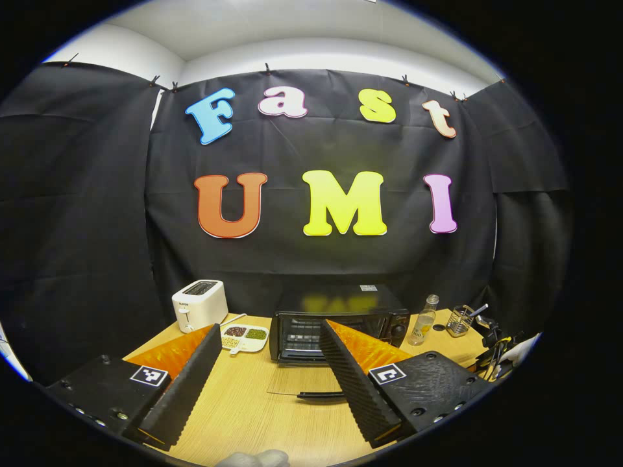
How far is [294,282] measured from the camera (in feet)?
2.439

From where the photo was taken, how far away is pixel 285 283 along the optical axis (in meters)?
0.742

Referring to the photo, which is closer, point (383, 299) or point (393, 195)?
point (383, 299)

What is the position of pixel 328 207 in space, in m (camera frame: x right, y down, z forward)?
(0.065, -0.112, 0.781)

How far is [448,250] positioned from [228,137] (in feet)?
3.621

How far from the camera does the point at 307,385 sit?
1.161ft

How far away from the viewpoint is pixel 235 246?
2.411 feet

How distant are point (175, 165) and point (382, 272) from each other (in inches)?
38.12

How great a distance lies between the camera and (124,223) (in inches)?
20.82

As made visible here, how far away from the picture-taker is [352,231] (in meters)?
0.773

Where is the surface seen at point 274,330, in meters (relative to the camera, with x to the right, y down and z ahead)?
(-0.073, 0.246, 0.411)

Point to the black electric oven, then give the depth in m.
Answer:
(339, 311), 0.425 m

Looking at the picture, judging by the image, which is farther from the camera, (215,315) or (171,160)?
(171,160)

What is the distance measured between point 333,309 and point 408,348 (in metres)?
0.312

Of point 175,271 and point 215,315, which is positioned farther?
point 175,271

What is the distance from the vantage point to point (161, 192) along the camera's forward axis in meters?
0.653

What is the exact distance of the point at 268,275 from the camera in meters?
0.739

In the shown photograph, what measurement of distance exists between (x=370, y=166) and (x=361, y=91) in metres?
0.476

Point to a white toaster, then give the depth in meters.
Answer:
(199, 305), 0.478 meters
